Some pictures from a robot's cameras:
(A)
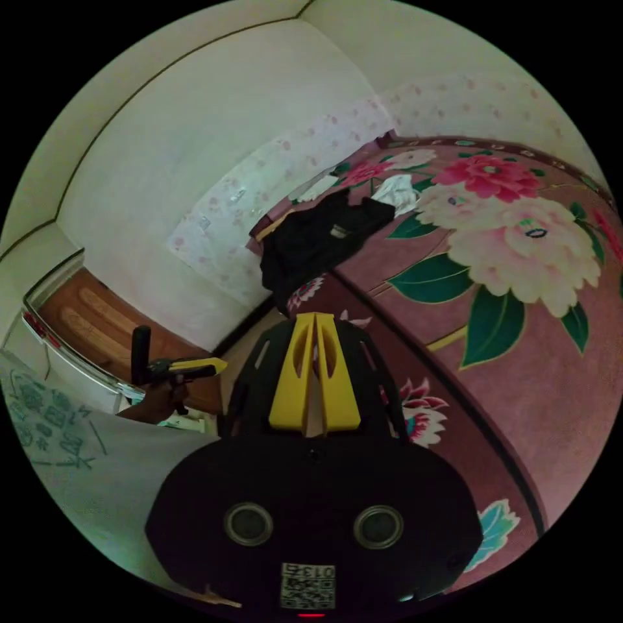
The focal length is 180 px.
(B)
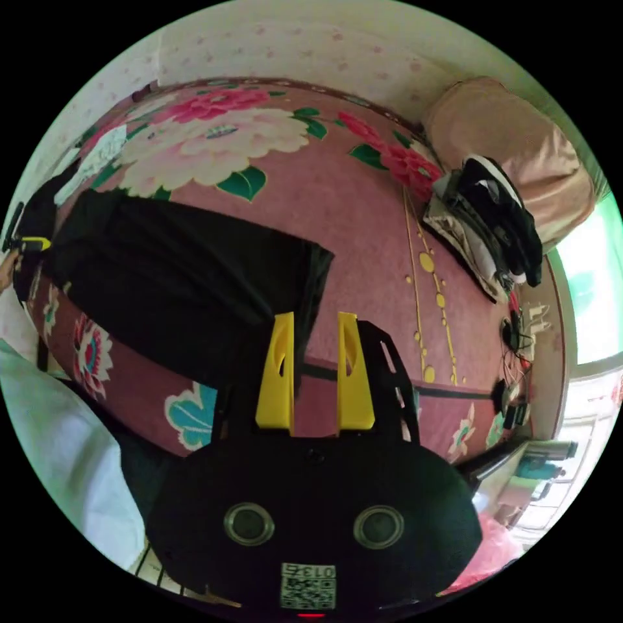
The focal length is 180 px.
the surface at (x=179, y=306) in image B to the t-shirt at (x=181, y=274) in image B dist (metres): 0.05
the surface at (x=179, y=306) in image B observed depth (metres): 0.23
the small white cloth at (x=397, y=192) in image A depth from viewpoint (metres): 0.61
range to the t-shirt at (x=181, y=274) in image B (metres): 0.23
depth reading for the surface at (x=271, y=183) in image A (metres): 1.33
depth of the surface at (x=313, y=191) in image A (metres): 1.34
